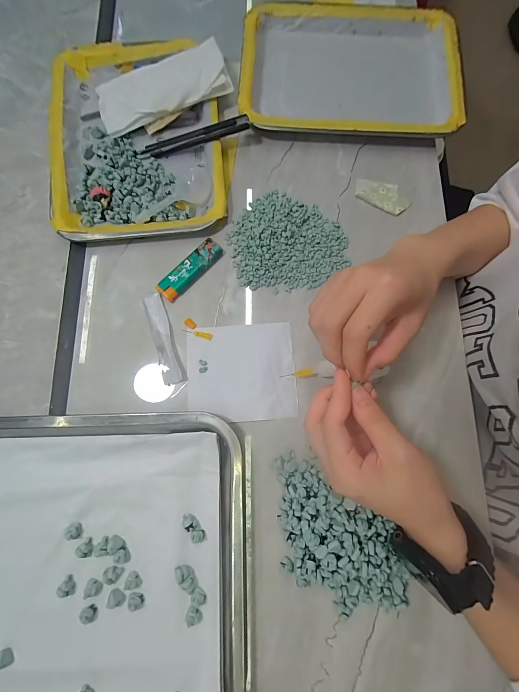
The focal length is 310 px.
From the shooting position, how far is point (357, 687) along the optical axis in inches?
10.12

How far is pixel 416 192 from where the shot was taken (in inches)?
13.96

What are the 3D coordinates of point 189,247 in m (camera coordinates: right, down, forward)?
(-0.078, -0.110, 0.342)

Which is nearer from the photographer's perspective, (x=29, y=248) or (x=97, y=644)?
(x=97, y=644)

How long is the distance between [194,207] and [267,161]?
0.11 meters

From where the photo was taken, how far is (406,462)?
199 millimetres

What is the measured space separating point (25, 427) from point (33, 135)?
13.92 inches

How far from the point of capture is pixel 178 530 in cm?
28.0

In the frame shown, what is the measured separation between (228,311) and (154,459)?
0.16 metres

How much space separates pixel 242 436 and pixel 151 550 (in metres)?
0.13

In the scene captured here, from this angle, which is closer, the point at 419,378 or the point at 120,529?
the point at 120,529

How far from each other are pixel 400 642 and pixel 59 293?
1.524 ft

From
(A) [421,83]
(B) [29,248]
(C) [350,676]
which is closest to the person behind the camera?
(C) [350,676]

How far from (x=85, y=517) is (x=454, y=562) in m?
0.30

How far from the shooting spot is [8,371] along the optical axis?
0.31 meters

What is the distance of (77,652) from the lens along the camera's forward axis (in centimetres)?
26.3

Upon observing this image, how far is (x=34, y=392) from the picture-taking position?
0.31 m

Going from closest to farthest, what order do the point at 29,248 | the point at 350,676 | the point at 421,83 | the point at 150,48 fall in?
the point at 350,676 < the point at 29,248 < the point at 150,48 < the point at 421,83

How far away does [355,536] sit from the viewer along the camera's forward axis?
0.26m

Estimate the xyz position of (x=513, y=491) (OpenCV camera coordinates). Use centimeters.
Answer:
(23.1, 13.3, 27.9)

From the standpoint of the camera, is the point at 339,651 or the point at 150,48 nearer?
the point at 339,651

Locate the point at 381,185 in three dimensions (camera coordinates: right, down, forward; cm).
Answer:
(14.2, -18.7, 35.7)

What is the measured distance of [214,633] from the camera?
261 millimetres
